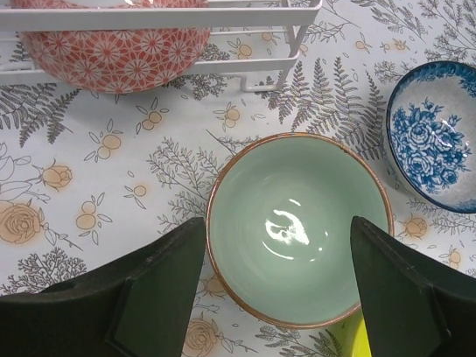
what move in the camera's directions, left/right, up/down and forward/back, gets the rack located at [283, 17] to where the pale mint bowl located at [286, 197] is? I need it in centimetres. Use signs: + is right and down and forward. 0.3, 10.3, 6.2
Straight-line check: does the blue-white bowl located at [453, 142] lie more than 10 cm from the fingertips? yes
